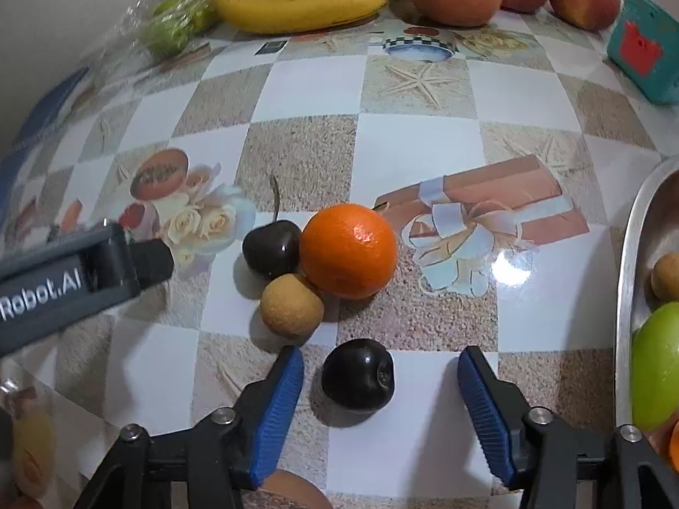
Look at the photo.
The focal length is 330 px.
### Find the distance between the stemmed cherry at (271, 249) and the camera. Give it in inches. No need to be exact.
approximately 5 in

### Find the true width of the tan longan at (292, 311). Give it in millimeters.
approximately 25 mm

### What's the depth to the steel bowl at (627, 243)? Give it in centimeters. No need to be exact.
approximately 10 cm

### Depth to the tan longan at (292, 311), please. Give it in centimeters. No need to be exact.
approximately 12 cm

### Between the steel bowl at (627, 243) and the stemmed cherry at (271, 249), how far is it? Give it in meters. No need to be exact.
approximately 0.14 m

